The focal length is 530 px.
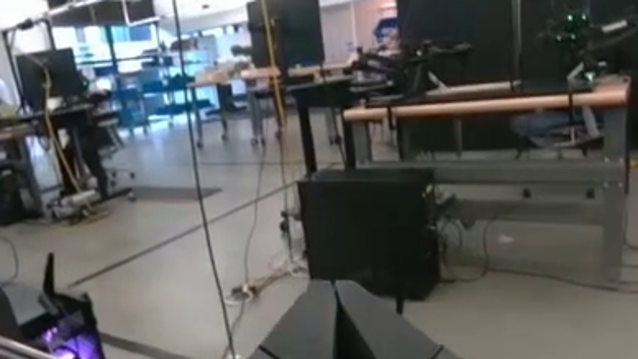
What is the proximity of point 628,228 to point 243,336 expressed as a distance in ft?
7.556

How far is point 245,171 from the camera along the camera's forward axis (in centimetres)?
528.6

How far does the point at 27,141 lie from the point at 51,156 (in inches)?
9.92

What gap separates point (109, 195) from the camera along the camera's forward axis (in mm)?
4655

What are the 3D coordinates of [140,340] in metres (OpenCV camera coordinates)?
(-0.797, 0.714, 2.280)

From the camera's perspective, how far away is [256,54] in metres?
3.417

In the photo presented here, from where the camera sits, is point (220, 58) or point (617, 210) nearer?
point (617, 210)

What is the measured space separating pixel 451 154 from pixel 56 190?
3.481 meters

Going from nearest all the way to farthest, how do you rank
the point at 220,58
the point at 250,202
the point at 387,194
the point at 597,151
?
1. the point at 387,194
2. the point at 597,151
3. the point at 250,202
4. the point at 220,58

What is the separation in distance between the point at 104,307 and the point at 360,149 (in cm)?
156.9

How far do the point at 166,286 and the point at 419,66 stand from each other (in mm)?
1786

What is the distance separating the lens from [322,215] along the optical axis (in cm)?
249.4

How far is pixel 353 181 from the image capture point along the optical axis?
2.391m

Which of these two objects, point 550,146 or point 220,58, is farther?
point 220,58

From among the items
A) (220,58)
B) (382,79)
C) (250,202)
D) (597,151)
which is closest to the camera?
(597,151)

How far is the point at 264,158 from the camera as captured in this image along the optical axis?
5499 mm

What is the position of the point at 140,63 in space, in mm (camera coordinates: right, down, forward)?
(-1814, -1174, 5336)

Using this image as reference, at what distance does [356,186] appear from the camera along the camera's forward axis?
2.379 meters

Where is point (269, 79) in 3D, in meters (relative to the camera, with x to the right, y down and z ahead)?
(-0.307, -0.608, 3.273)

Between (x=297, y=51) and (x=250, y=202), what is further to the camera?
(x=250, y=202)

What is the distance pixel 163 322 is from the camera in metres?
2.434

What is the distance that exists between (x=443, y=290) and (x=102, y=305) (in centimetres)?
172.1

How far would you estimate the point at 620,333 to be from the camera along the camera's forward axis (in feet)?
6.904
